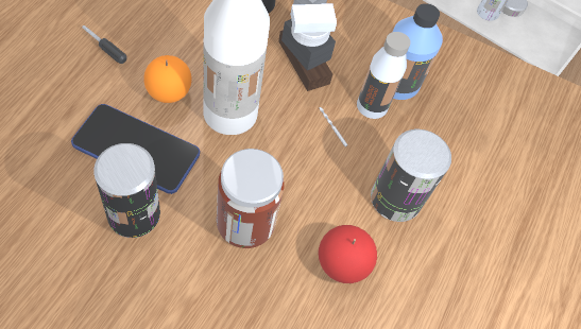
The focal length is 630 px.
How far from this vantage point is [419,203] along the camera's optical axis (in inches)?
30.53

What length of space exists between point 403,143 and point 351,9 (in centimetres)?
34.7

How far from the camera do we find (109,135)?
0.82 meters

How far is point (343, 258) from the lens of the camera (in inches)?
28.49

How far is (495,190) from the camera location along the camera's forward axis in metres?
0.86

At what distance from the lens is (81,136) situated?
0.82 meters

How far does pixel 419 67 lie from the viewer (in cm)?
85.7

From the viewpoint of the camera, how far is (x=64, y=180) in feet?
2.59

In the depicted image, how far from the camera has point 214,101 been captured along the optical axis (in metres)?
0.80

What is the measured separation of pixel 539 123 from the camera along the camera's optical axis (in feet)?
3.04

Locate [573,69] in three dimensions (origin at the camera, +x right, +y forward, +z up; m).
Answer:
(0.888, 2.081, 0.302)

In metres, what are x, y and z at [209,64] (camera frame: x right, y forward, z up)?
(-0.096, 0.744, 0.120)

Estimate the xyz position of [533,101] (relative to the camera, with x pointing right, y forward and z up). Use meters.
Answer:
(0.349, 0.947, 0.092)
